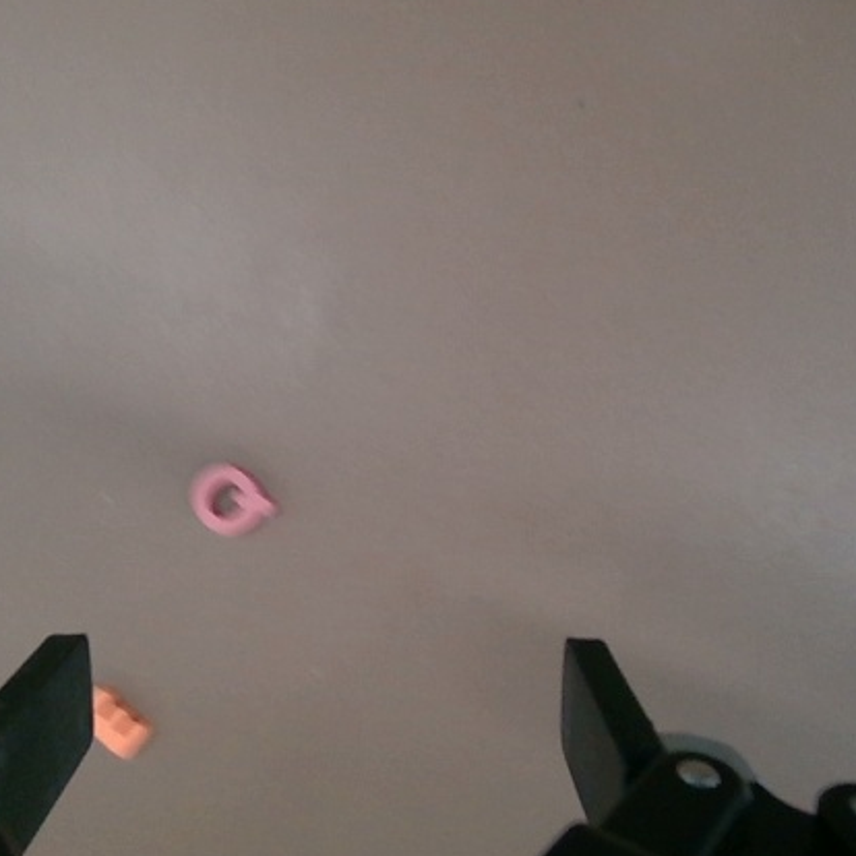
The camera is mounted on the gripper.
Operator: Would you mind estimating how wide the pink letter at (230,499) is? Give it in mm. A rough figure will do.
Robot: approximately 39 mm
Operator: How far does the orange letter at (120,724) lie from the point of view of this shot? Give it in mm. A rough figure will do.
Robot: approximately 396 mm
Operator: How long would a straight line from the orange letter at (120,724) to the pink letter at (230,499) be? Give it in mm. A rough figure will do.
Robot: approximately 124 mm
